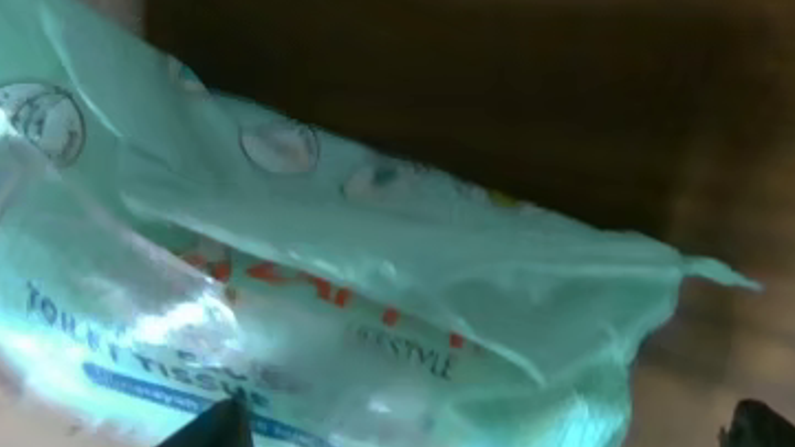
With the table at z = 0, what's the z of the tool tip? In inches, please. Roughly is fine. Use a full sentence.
To bring its tips level with the table, the hand must descend 1 inch.
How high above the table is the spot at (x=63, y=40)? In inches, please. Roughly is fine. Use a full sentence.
The spot at (x=63, y=40) is 1 inch above the table.
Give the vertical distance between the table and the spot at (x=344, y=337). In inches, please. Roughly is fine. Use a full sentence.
Measured up from the table, the spot at (x=344, y=337) is at 1 inch.
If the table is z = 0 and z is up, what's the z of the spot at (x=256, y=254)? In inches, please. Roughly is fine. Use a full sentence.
Measured up from the table, the spot at (x=256, y=254) is at 1 inch.
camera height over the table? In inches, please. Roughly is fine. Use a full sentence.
The camera is 3 inches above the table.
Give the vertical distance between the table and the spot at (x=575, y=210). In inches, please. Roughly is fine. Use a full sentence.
Measured up from the table, the spot at (x=575, y=210) is at 0 inches.
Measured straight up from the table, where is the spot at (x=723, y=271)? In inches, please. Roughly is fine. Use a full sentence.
Measured up from the table, the spot at (x=723, y=271) is at 0 inches.
